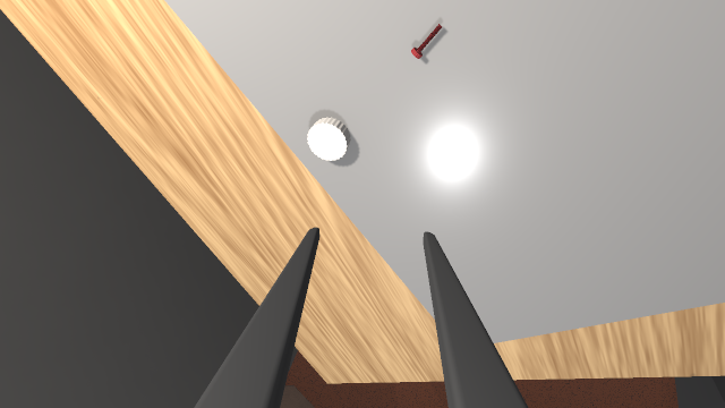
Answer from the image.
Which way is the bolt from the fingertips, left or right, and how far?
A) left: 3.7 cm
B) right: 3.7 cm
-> B
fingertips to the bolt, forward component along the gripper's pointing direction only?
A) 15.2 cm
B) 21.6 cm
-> B
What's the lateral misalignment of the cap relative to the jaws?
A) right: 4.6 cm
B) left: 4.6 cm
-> B
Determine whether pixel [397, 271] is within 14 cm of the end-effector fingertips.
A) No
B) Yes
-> A
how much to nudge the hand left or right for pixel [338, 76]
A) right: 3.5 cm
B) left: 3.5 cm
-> B
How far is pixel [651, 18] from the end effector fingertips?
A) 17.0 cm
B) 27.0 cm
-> B
